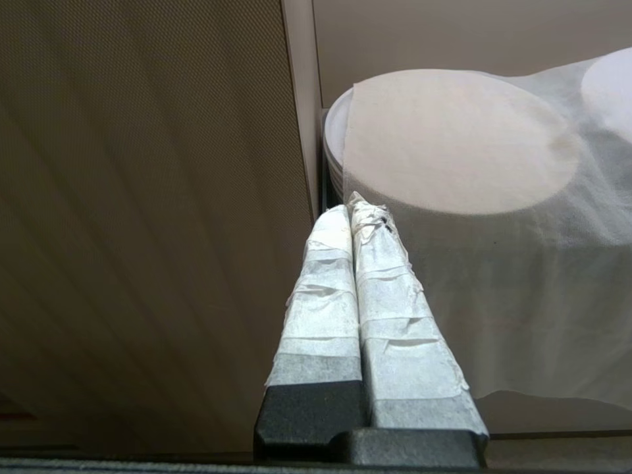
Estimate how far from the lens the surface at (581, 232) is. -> 0.341 m
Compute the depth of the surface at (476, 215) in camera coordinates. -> 0.329 m
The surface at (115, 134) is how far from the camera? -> 0.379 m
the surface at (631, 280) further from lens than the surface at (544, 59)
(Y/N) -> N
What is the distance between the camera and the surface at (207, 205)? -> 0.436 m
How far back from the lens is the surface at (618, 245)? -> 0.342 m
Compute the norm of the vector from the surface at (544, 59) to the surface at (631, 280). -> 0.349 m
